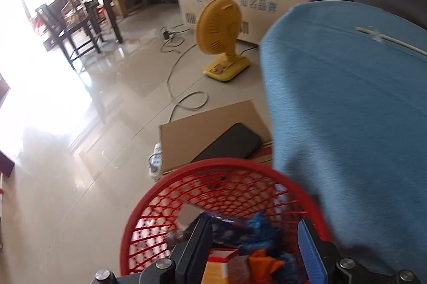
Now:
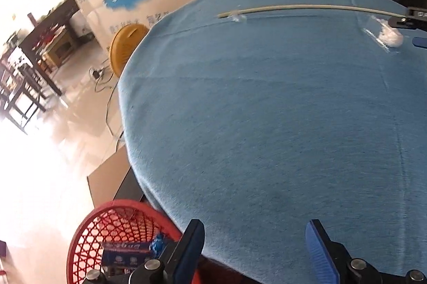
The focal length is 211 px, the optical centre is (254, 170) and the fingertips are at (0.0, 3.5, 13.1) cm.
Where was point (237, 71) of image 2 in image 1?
[392, 88]
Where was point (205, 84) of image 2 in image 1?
[369, 86]
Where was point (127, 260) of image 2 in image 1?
[220, 231]
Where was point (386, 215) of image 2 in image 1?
out of view
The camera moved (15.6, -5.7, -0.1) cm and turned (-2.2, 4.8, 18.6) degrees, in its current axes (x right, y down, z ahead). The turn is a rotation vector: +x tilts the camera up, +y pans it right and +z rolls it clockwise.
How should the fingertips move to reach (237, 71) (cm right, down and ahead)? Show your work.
Same point in image 1: (392, 88)
Lens distortion: too large to triangulate
Depth by eye ≈ 25.8 cm
Right of the camera ≈ -2.1 cm
Down from the camera ≈ -13.0 cm
From the fingertips = (right, down, depth) − fingertips = (-2.1, -13.0, 25.8) − (0.0, 3.5, 13.1) = (-2.1, -16.5, 12.7) cm
Is that point where the fingertips would close? no
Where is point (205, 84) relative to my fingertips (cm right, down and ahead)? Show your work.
Same point in image 1: (369, 86)
Lens distortion: too large to triangulate
Depth by eye ≈ 25.2 cm
Right of the camera ≈ -6.2 cm
Down from the camera ≈ -11.1 cm
From the fingertips = (right, down, depth) − fingertips = (-6.2, -11.1, 25.2) − (0.0, 3.5, 13.1) = (-6.2, -14.6, 12.1) cm
Is that point where the fingertips would close? no
